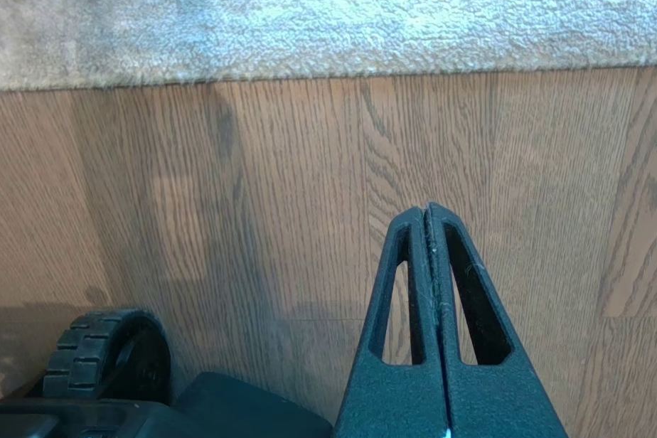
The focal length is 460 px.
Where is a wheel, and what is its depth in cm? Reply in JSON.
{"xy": [109, 362], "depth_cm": 45.0}
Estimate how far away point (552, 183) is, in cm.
45.3
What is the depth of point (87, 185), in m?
0.482
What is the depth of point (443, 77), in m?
0.420
